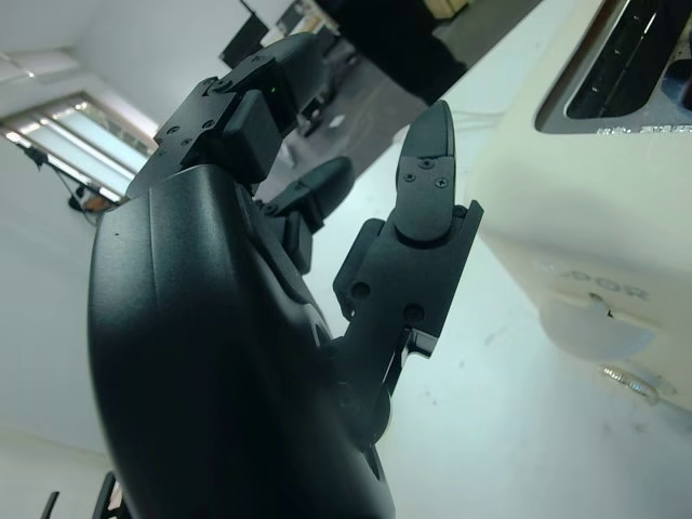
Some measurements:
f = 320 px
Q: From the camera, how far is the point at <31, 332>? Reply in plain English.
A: That's 2.09 metres.
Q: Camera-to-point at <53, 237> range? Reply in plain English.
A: Approximately 2.52 metres.
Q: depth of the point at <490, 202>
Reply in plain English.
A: The camera is 0.14 metres from the point at <490, 202>.
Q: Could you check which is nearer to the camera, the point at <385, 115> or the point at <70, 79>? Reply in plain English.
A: Should be the point at <385, 115>.
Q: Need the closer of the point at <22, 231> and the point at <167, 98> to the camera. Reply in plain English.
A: It looks like the point at <22, 231> is nearer.
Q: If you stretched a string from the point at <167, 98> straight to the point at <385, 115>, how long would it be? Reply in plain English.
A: Roughly 2.91 metres in a straight line.
